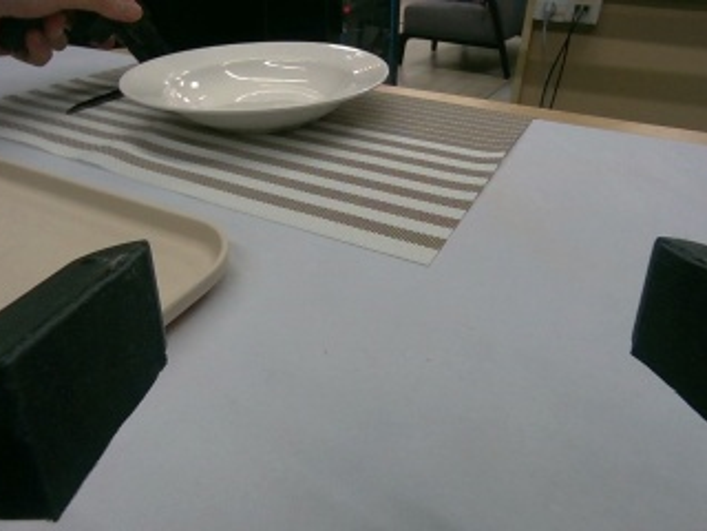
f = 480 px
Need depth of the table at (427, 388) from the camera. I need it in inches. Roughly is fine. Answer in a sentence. It's 7 inches away.
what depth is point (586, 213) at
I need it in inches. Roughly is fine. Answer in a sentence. I'd say 11 inches.
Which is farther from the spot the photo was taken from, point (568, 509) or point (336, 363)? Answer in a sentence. I think point (336, 363).
